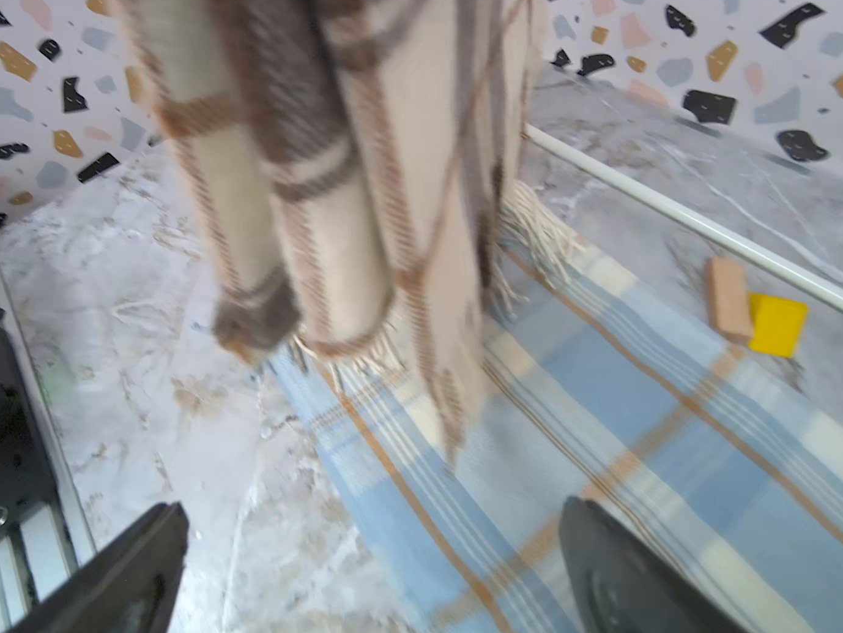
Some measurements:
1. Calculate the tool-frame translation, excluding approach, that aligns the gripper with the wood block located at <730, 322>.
right: 28.3 centimeters, then down: 8.4 centimeters
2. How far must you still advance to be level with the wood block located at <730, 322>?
22.6 centimeters
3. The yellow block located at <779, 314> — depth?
32.4 centimeters
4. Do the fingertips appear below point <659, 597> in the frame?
no
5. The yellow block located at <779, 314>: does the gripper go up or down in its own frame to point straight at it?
down
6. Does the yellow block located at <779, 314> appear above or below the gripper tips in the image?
above
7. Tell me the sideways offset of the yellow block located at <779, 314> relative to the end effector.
right: 31.5 centimeters
